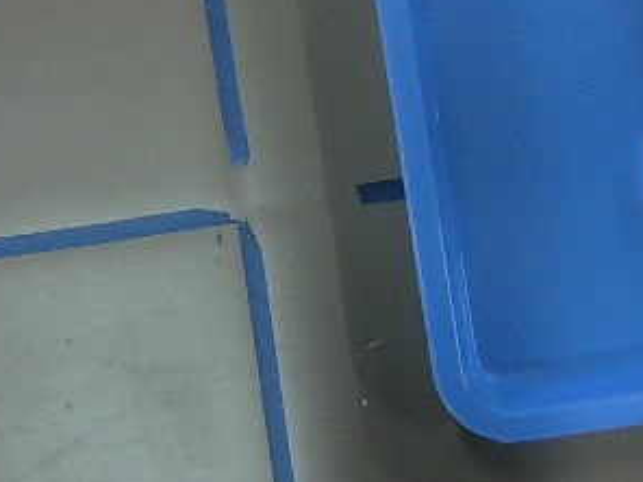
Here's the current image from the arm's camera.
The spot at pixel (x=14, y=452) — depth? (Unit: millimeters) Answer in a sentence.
The estimated depth of the spot at pixel (x=14, y=452) from the camera is 506 mm.
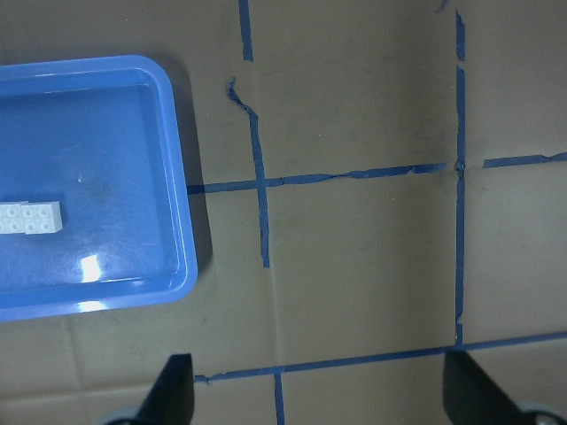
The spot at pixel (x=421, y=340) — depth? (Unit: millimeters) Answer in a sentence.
The estimated depth of the spot at pixel (x=421, y=340) from the camera is 528 mm.
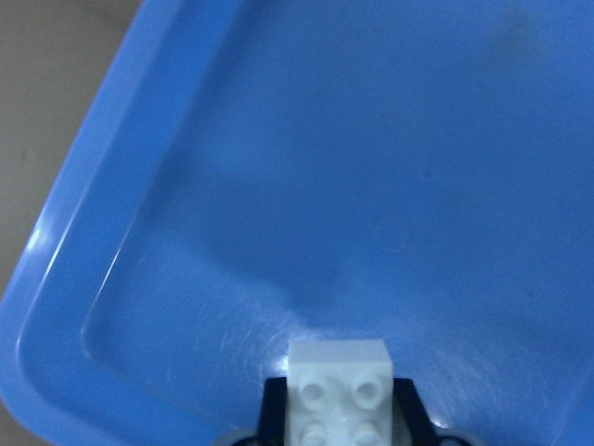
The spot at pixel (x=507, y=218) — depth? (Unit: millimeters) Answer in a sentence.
The estimated depth of the spot at pixel (x=507, y=218) from the camera is 202 mm.
